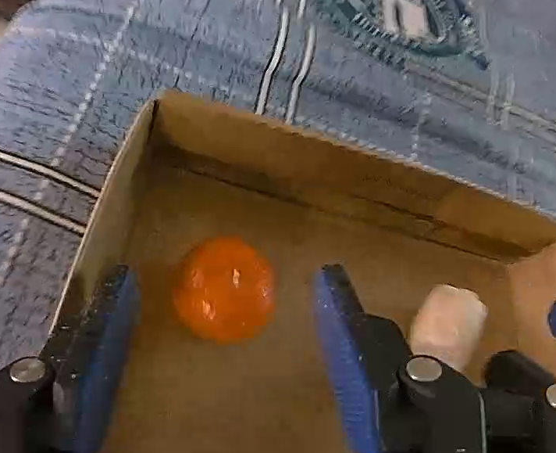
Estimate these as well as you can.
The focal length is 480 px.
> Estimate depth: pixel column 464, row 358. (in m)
0.173 m
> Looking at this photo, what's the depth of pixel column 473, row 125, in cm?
27.2 cm
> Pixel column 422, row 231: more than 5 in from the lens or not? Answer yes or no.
Yes
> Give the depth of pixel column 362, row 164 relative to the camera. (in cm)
18.0 cm
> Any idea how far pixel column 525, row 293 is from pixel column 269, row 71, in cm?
17.0 cm
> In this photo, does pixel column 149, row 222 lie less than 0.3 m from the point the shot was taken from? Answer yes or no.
Yes
